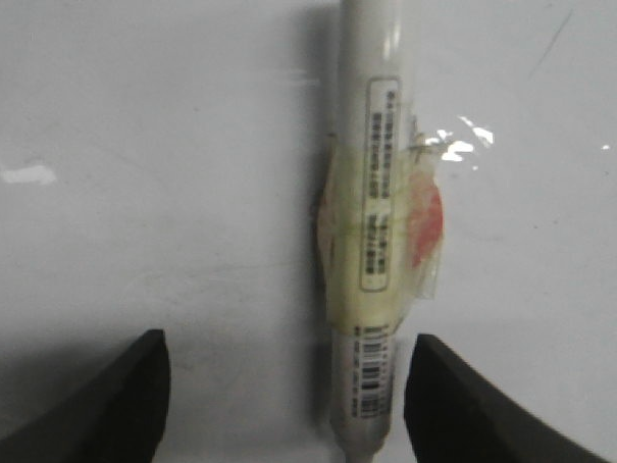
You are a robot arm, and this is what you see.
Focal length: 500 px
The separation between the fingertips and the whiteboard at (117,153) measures 65 millimeters.
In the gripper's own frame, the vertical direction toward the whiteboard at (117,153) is up.
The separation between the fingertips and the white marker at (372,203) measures 44 millimeters.
